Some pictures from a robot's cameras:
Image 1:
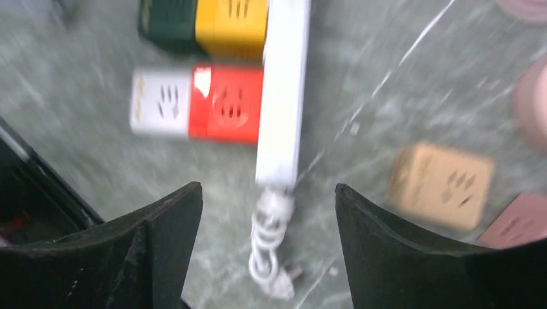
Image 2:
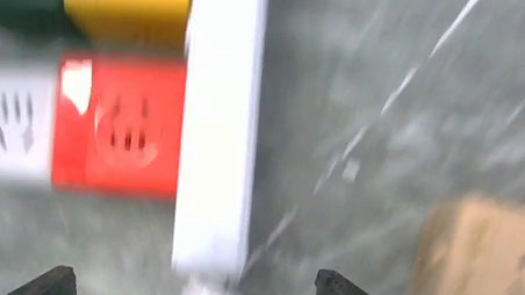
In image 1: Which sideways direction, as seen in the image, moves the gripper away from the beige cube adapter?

Left

